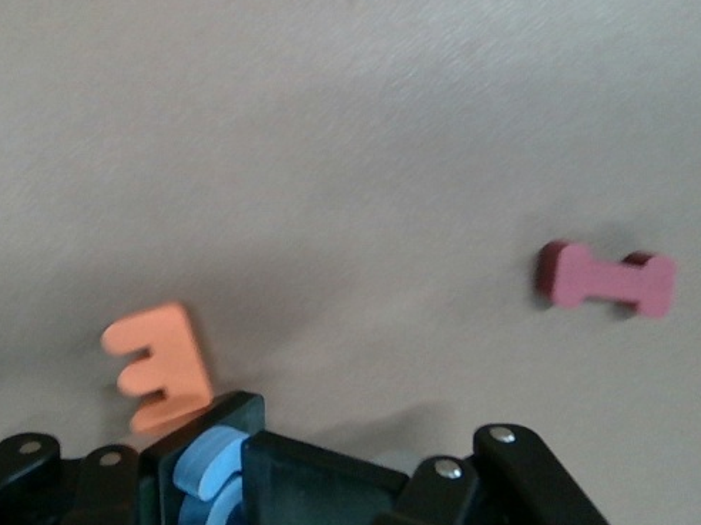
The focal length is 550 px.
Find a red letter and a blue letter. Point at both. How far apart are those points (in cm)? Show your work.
Red letter: pixel (604, 279), depth ≈ 14.4 cm
Blue letter: pixel (208, 468), depth ≈ 11.5 cm
Offset across the image ≈ 10.6 cm
Depth offset = 14.4 − 11.5 = 2.9 cm
Distance = √(offset across the image² + depth offset²) = √(10.6² + 2.9²) = 11.0 cm
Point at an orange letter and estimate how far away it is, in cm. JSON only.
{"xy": [160, 364], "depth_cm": 14.1}
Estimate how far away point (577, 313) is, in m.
0.152
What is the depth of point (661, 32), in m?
0.148
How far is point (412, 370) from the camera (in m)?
0.152
